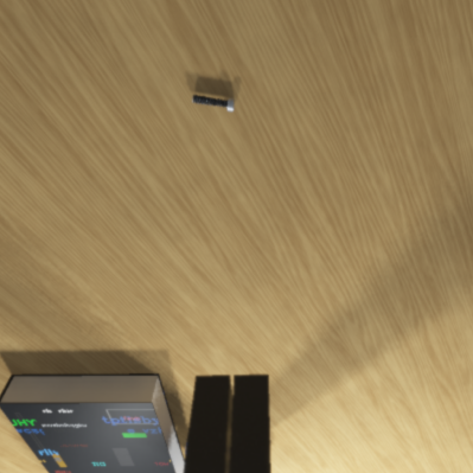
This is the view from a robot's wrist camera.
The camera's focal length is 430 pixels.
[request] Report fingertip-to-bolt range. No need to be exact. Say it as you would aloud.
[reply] seventeen centimetres
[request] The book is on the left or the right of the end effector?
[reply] left
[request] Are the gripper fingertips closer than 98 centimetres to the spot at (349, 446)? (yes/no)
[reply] yes
